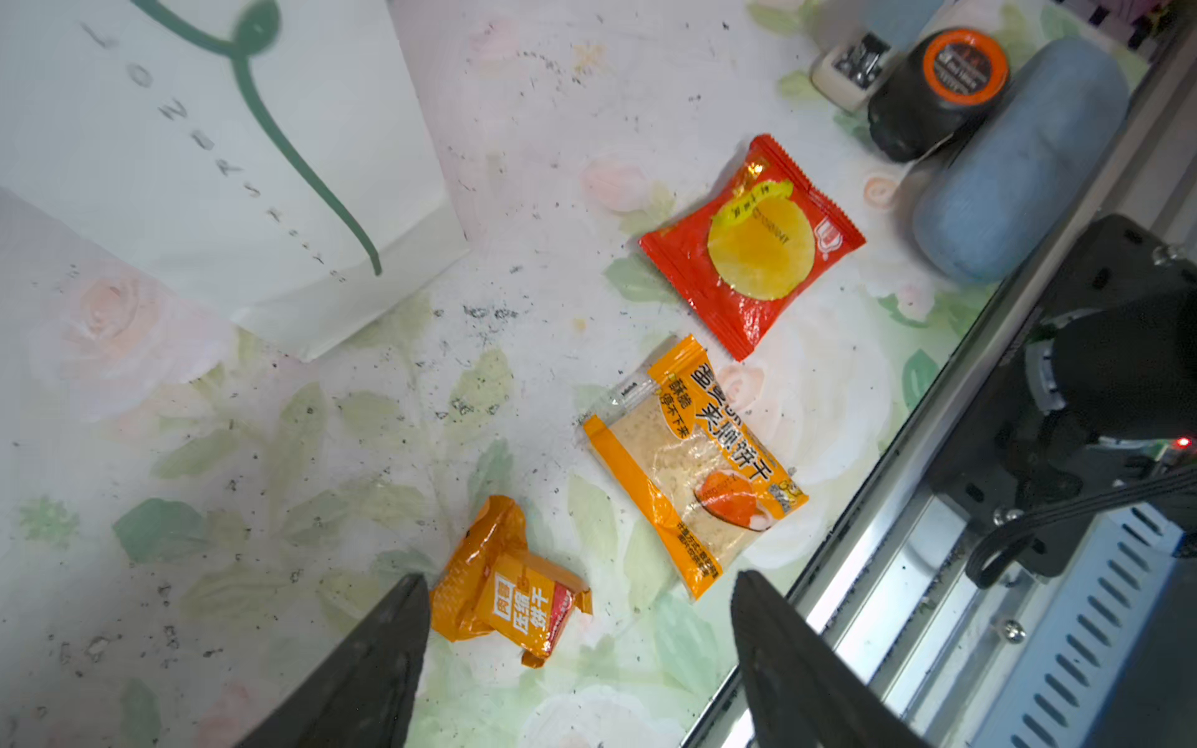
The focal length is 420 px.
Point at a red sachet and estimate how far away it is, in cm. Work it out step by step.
Location: (755, 250)
Edges: (688, 302), (816, 189)
Apparent span = √((816 - 688)² + (302 - 189)²) = 171 px
Physical span ≈ 9.8 cm
Depth = focal length × physical span / apparent span = 420 × 9.8 / 171 = 24.1 cm
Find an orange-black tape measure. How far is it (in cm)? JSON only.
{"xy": [939, 85], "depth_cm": 23.7}
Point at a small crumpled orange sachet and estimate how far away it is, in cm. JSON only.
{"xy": [509, 593], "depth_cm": 19.7}
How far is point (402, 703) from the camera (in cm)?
8.2
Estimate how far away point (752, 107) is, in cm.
27.5
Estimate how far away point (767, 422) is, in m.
0.234
